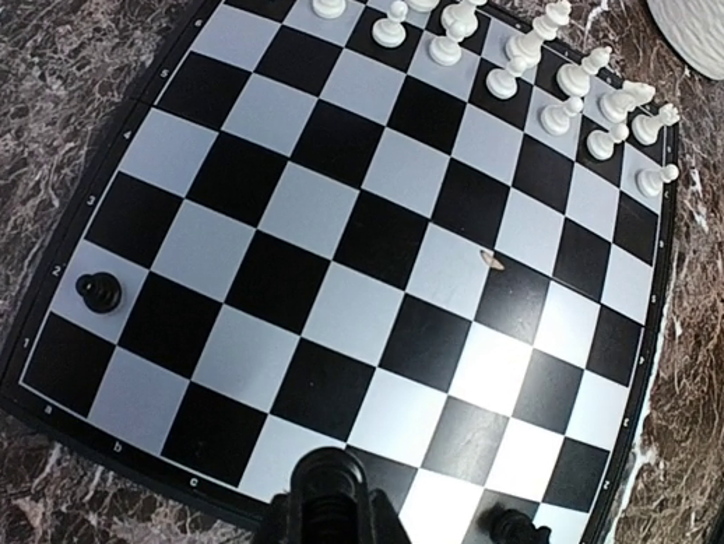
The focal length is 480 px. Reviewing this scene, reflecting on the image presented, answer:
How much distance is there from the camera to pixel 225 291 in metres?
0.175

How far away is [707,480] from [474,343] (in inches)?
8.11

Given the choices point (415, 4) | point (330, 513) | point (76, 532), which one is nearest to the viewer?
point (330, 513)

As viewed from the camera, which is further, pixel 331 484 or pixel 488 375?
pixel 488 375

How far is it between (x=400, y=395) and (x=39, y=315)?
0.145 meters

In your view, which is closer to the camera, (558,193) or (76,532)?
(76,532)

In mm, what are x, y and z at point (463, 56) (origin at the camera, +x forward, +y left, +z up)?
(219, -52, 106)

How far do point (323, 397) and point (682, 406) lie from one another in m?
0.215

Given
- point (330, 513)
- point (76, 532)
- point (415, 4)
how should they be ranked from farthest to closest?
point (415, 4)
point (76, 532)
point (330, 513)

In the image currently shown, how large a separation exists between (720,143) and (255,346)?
350mm

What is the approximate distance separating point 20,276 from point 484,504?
22.2cm

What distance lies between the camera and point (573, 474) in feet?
0.634

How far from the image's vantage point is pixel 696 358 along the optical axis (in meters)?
0.241

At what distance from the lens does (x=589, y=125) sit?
229mm

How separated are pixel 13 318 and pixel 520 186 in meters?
0.235

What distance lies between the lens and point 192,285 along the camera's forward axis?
173 millimetres

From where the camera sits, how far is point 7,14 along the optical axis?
7.40 inches

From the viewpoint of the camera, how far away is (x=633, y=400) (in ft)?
0.680

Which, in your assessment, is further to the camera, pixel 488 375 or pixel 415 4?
pixel 415 4

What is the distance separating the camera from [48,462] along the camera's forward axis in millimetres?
161

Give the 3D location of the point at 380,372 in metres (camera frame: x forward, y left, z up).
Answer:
(0.182, -0.007, -0.039)

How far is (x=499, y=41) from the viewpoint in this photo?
0.742ft

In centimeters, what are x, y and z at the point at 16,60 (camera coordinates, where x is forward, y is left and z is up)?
(18.6, 17.7, 10.9)
